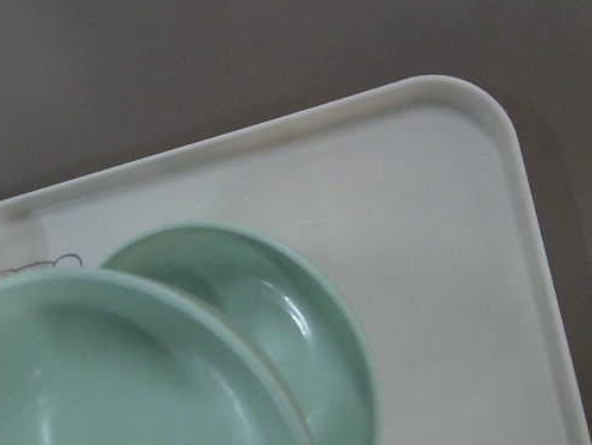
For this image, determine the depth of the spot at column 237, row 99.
0.257m.

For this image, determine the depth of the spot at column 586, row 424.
0.227m.

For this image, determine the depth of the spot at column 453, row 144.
0.231m.

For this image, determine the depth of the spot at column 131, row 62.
0.271m.

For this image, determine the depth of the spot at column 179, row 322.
0.199m.

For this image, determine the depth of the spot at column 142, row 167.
0.268m.

